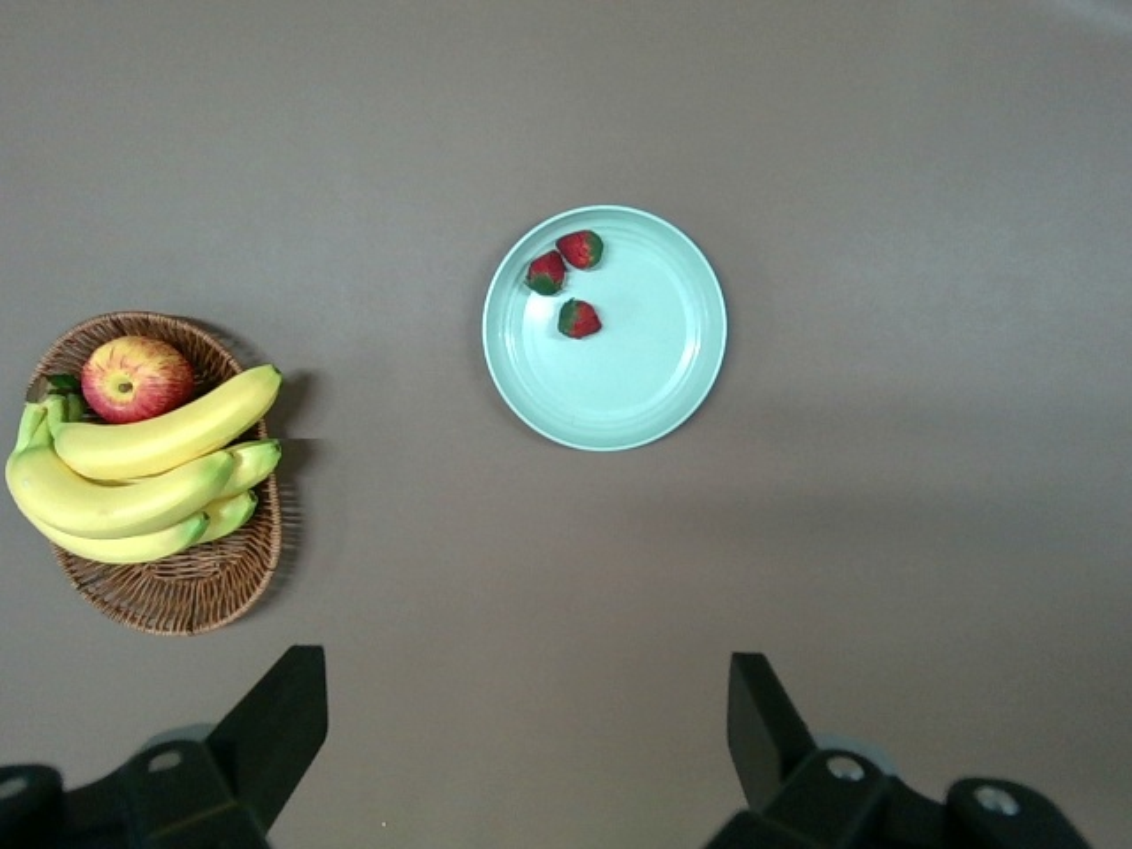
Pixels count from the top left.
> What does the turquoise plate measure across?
198 mm
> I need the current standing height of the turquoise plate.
20 mm
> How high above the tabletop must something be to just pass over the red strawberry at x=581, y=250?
31 mm
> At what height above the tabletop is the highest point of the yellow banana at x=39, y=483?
106 mm
